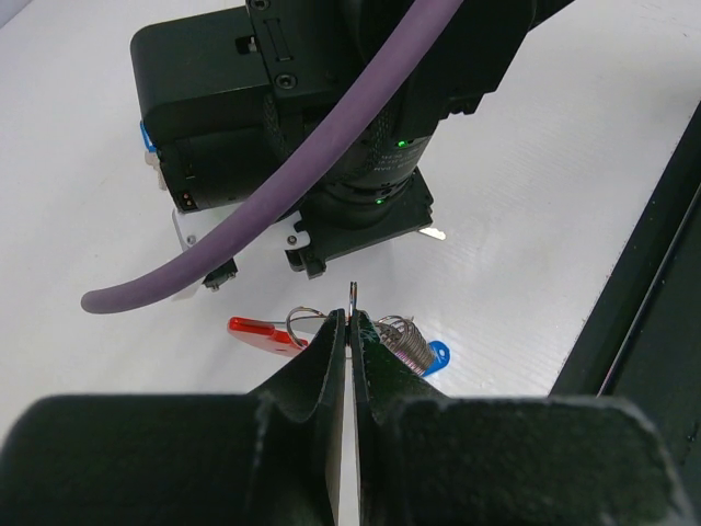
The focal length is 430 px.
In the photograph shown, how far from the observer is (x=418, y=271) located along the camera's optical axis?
0.37 metres

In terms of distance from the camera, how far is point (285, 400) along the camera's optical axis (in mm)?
74

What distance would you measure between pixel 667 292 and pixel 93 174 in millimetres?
530

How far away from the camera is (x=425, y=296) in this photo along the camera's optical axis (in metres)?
0.36

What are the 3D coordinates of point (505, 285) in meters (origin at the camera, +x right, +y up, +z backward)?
(0.127, -0.013, -0.358)

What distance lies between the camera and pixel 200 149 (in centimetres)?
15.8

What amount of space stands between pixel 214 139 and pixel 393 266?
23.3cm

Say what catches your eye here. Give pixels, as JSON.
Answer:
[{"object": "red band", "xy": [254, 332]}, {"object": "grey ribbed strap", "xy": [403, 342]}]

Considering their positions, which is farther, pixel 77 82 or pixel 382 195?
pixel 77 82

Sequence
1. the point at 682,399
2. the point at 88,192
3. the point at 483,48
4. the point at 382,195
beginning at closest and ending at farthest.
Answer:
the point at 483,48 → the point at 382,195 → the point at 682,399 → the point at 88,192

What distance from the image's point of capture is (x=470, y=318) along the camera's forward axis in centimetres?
35.1

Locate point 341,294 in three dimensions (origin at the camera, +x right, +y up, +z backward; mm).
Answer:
(-10, -21, -365)

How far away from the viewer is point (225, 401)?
0.03 metres

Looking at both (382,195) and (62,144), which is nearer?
(382,195)

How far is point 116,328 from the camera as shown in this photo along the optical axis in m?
0.37

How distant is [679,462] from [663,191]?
0.23 metres

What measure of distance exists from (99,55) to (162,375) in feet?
1.21

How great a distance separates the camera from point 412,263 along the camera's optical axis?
1.211 ft
